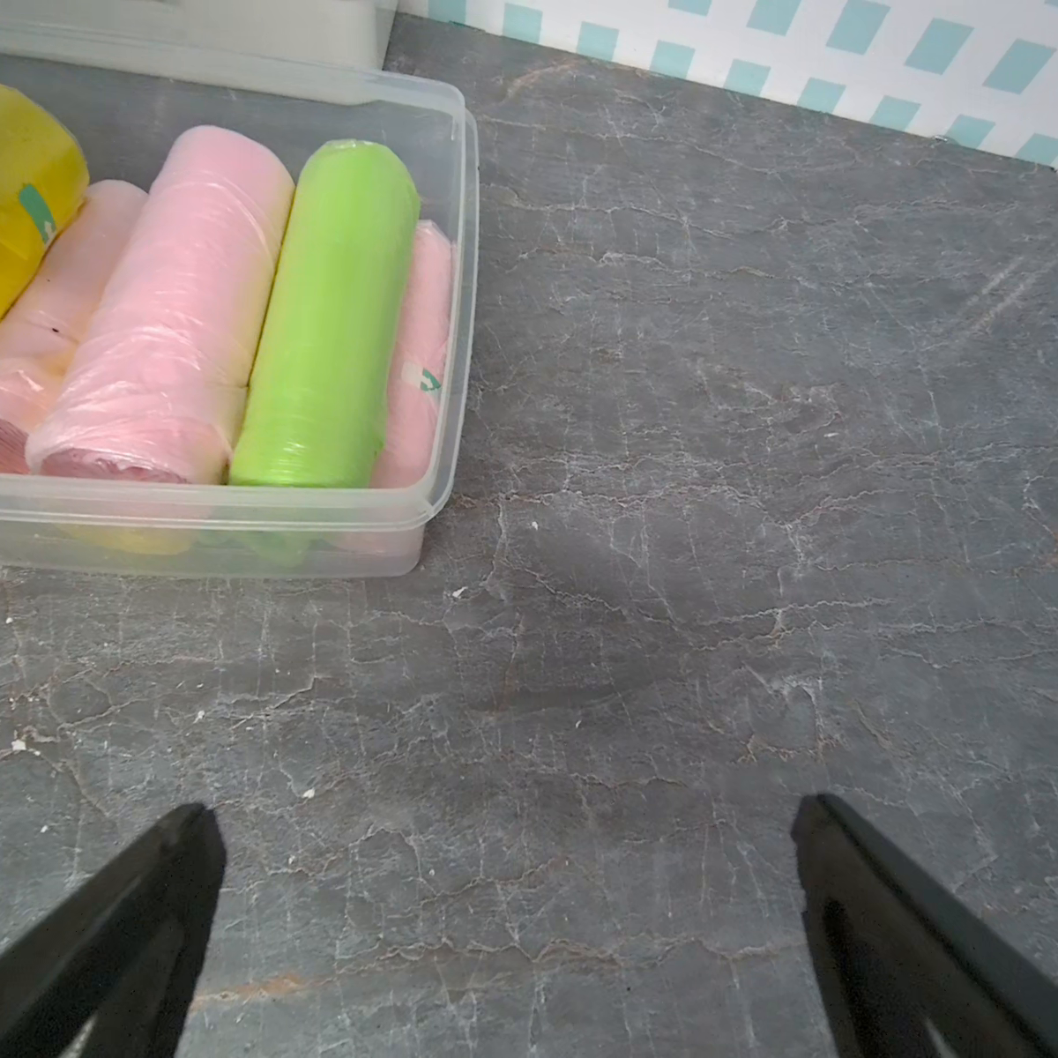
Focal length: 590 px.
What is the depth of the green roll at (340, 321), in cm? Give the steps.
Real span ≈ 4.6 cm
Edge pixels: (268, 305), (394, 334)
Apparent span = sqrt((394 - 268)^2 + (334 - 305)^2) = 129 px
Distance from the camera = focal length * real span / apparent span = 590 * 4.6 / 129 = 21.0 cm
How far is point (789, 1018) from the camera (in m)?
0.218
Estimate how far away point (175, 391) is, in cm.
18.9
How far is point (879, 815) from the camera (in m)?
0.250
